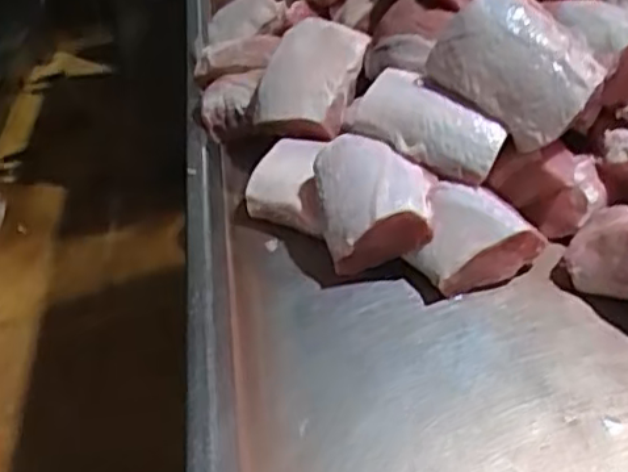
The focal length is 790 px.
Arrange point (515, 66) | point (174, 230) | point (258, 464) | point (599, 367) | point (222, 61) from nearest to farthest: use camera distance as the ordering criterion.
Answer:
point (258, 464), point (599, 367), point (515, 66), point (222, 61), point (174, 230)

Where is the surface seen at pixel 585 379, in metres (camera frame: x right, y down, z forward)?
(0.248, 0.131, 0.719)

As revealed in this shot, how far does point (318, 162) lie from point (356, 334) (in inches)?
7.85

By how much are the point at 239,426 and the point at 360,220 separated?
0.778 ft

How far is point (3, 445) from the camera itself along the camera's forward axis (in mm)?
1683

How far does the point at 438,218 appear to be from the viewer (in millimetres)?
818

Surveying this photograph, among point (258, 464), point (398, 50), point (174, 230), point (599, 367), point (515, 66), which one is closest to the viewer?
point (258, 464)

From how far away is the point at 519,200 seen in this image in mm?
869

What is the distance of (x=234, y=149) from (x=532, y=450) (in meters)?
0.54

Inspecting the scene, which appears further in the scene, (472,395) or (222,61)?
(222,61)

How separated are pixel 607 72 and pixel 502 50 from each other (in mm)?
113

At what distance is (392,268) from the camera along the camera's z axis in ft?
2.73

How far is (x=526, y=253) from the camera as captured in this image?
81.7cm

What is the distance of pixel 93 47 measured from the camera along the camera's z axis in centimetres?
257.6

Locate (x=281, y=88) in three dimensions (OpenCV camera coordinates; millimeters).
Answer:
(-37, -169, 898)

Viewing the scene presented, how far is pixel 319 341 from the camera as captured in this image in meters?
0.77

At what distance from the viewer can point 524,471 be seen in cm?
65.0

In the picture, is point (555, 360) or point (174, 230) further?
point (174, 230)

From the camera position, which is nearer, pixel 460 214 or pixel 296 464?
pixel 296 464

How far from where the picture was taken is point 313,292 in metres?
0.83

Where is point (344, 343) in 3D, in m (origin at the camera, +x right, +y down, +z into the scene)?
(0.030, 0.105, 0.767)

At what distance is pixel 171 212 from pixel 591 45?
1.48 meters

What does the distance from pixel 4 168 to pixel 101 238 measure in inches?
12.81
